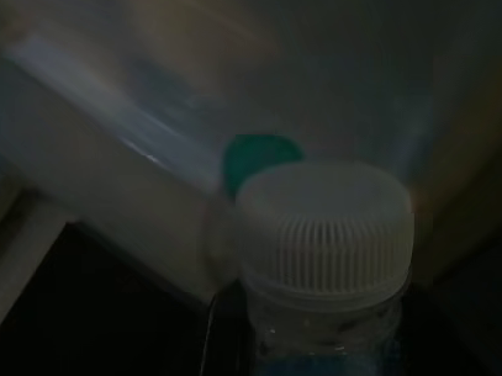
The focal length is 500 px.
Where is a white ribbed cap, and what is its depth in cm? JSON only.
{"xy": [326, 229], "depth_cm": 6.9}
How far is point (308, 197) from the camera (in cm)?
7.6
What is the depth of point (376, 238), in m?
0.071
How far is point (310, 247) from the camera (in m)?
0.069
